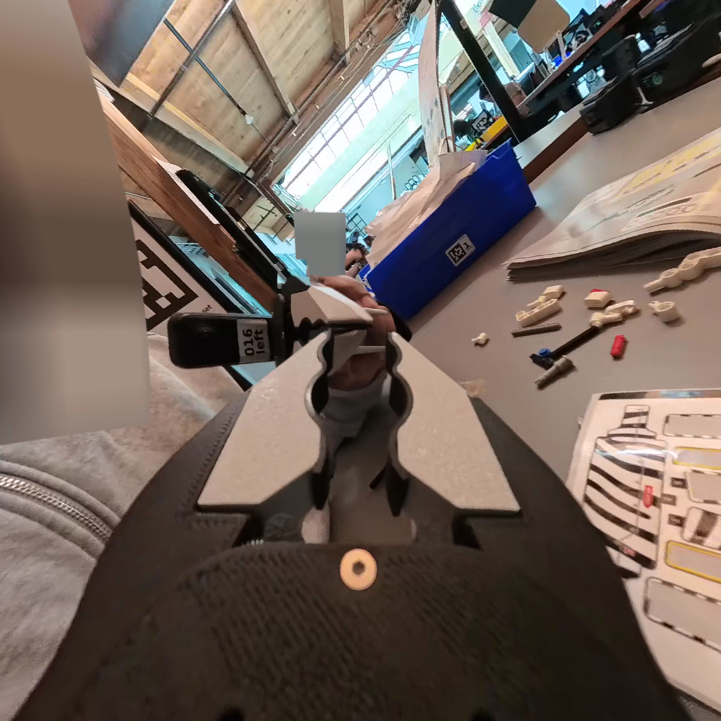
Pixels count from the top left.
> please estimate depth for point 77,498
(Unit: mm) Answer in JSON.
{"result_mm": 173}
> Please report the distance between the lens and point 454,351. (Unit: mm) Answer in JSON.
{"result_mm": 315}
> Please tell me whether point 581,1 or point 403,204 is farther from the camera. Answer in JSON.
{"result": "point 581,1"}
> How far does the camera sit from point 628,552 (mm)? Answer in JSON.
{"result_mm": 105}
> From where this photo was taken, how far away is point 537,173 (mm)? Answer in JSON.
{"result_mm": 607}
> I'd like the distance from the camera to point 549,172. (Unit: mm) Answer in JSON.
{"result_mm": 561}
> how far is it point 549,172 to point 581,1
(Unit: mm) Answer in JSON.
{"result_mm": 6466}
